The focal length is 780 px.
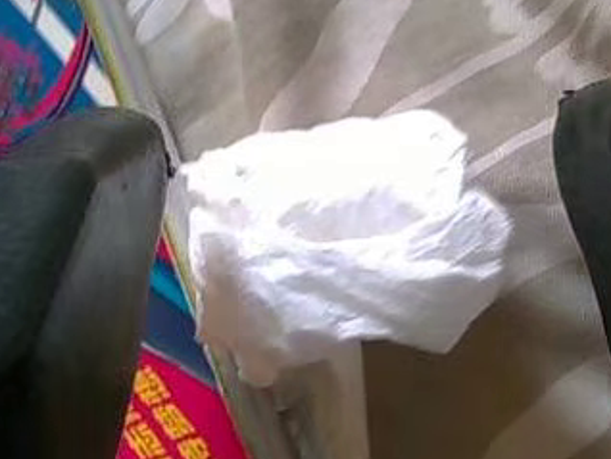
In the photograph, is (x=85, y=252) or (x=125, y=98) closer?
(x=85, y=252)

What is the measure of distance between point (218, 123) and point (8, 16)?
0.145ft

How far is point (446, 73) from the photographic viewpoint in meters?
0.13

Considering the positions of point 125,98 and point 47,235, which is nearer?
point 47,235

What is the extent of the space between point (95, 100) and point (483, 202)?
0.252 feet

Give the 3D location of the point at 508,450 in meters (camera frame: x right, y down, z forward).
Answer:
(0.036, 0.040, 0.136)

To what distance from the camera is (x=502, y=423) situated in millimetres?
135

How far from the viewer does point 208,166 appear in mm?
111

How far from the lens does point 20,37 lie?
14.4 cm

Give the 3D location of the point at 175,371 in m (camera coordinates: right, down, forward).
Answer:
(-0.022, 0.024, 0.133)

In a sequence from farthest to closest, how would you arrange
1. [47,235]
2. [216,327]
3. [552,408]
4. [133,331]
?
[552,408], [216,327], [133,331], [47,235]

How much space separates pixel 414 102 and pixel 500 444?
63 millimetres

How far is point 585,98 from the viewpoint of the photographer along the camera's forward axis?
3.73 inches

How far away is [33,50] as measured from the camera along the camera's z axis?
0.14 metres

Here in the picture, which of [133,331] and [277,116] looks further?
[277,116]

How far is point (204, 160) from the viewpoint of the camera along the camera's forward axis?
11.3cm

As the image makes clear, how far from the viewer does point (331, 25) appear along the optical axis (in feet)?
0.44

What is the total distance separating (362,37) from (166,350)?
6.3 centimetres

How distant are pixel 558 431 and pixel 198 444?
0.06 metres

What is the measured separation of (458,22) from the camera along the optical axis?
0.13m

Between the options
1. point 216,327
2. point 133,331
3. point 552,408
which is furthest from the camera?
point 552,408

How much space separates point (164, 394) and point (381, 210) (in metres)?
0.06

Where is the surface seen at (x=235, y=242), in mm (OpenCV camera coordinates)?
(-9, 2, 102)
